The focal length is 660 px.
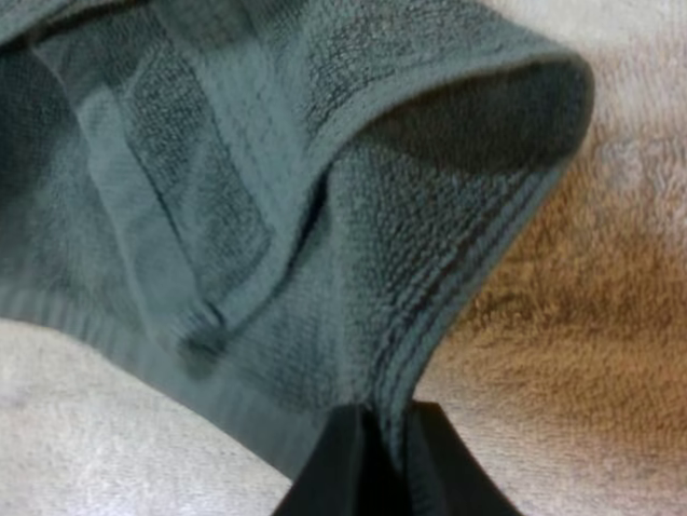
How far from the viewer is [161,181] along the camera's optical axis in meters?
0.172

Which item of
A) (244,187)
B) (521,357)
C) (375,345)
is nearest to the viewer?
(375,345)

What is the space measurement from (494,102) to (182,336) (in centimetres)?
9.2

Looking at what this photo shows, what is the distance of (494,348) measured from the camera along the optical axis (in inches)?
8.71

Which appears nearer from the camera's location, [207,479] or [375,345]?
[375,345]

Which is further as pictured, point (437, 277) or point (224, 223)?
point (224, 223)

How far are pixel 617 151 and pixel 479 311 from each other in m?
0.067

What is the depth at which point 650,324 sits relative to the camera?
0.206 metres

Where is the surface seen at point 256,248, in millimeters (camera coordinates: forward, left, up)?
(152, 20, 2)

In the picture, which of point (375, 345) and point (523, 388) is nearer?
point (375, 345)

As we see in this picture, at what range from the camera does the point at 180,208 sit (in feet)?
0.551

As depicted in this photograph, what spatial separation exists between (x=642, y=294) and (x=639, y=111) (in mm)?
57

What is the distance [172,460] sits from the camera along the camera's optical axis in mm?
254

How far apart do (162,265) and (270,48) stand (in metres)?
0.061

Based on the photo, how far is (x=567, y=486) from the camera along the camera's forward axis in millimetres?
215

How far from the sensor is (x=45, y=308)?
19.9 centimetres

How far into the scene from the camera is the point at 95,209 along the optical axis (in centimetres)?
18.6

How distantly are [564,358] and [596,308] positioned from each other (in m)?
0.019

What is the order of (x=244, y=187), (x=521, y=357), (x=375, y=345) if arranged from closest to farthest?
(x=375, y=345) → (x=244, y=187) → (x=521, y=357)

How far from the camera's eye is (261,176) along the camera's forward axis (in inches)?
6.06

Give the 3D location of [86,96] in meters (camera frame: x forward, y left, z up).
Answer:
(0.182, 0.070, 0.044)

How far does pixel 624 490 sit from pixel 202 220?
0.157 meters

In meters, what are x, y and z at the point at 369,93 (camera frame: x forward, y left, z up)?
(0.114, -0.004, 0.028)
